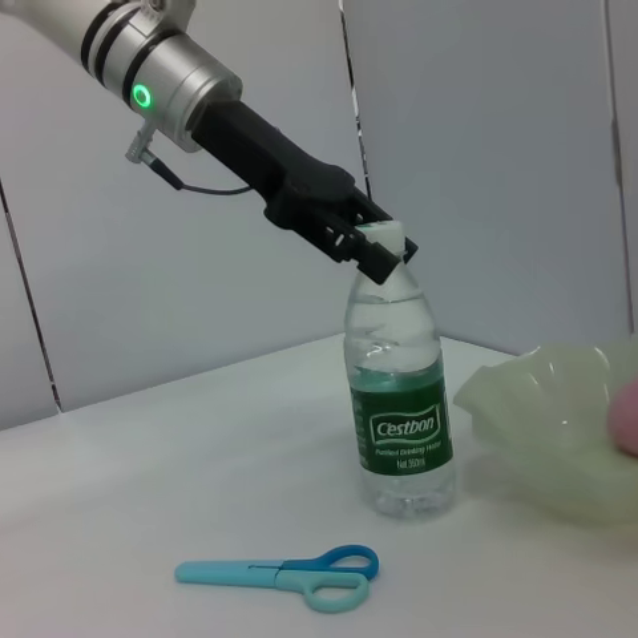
In the photo, the fruit plate at pixel column 537, row 406 appears, relative to the bottle, more to the right.
Toward the bottle at pixel column 392, row 344, the scissors at pixel column 303, row 577 needs a camera-frame move of 2.0in right, 5.0in up and 1.1in forward.
Sliding the fruit plate at pixel column 537, row 406 over to the scissors would move it in the image in this vertical direction: down.
